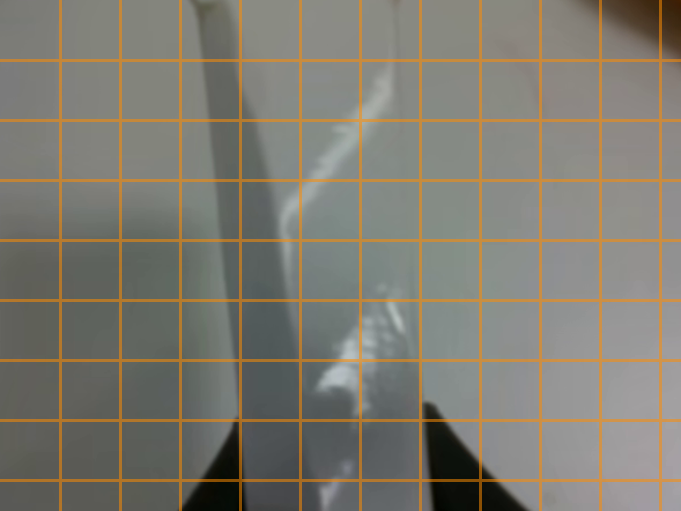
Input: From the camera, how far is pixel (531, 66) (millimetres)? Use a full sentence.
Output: Pixel (531, 66) has a depth from the camera of 255 millimetres.
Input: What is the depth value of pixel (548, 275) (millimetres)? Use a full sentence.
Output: Pixel (548, 275) sits 241 millimetres from the camera.
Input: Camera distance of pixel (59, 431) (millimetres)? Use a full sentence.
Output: The range from the camera to pixel (59, 431) is 218 millimetres.
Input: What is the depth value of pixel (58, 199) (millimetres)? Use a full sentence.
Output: From where the picture was taken, pixel (58, 199) is about 233 millimetres away.
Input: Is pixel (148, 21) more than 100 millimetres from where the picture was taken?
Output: Yep
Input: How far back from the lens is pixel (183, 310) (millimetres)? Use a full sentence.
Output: Along the camera's viewing axis, pixel (183, 310) is 229 millimetres out.
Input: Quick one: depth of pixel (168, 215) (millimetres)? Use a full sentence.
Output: Pixel (168, 215) appears at a camera distance of 235 millimetres.
